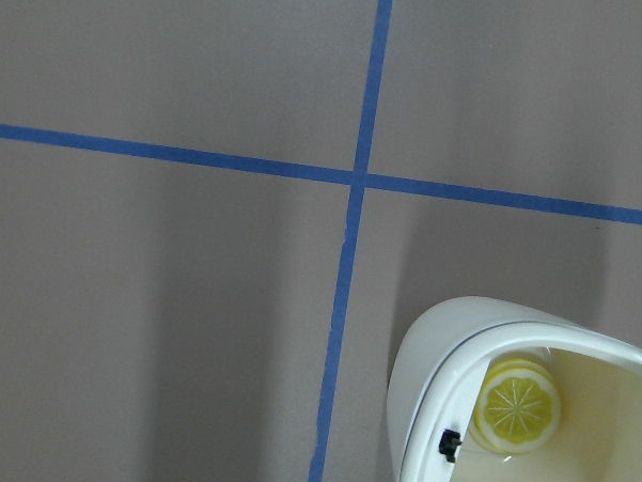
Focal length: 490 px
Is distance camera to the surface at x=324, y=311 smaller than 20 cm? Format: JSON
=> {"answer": false}
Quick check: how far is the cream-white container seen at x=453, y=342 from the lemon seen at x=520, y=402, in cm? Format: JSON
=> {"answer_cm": 14.2}
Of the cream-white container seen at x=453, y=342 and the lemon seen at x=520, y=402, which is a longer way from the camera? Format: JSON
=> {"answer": "lemon"}
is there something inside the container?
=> yes, there's something inside it.
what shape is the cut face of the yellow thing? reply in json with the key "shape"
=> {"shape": "round"}
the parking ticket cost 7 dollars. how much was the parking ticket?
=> 7 dollars
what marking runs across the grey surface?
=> it has thin blue lines that cross each other.
